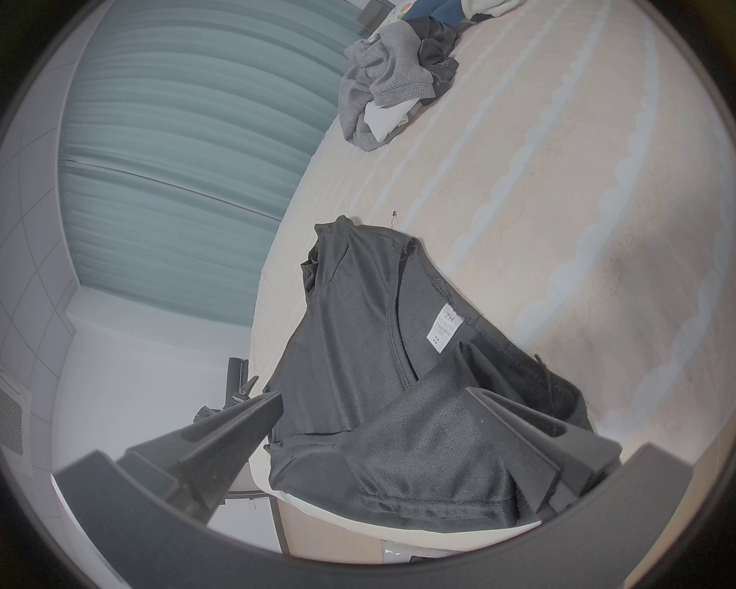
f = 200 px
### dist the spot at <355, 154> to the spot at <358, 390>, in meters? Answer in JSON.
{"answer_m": 0.465}

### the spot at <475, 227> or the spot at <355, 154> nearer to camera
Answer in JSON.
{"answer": "spot at <475, 227>"}

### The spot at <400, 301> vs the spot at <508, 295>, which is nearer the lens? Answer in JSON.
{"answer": "spot at <508, 295>"}

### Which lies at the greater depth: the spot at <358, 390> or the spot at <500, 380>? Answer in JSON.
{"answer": "spot at <358, 390>"}

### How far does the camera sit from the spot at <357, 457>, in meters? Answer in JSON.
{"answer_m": 0.153}

